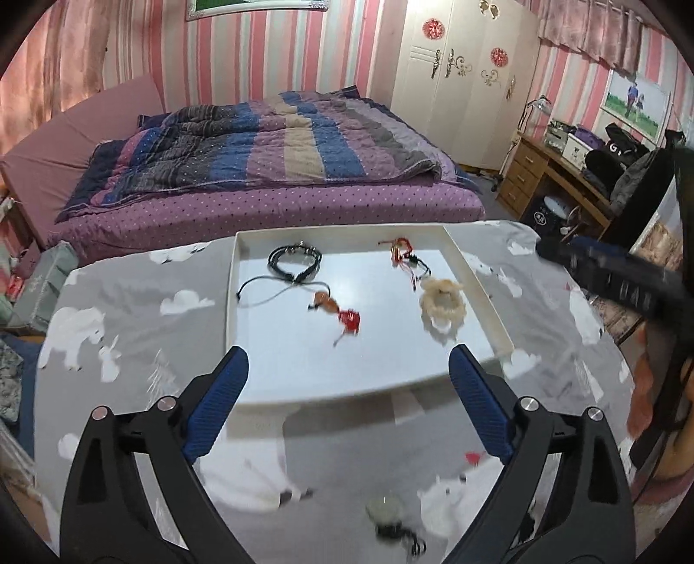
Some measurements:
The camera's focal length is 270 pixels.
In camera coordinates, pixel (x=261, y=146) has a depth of 1.1 metres.
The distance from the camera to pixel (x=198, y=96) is 1.9 metres.
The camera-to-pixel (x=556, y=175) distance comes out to 1.5 metres.
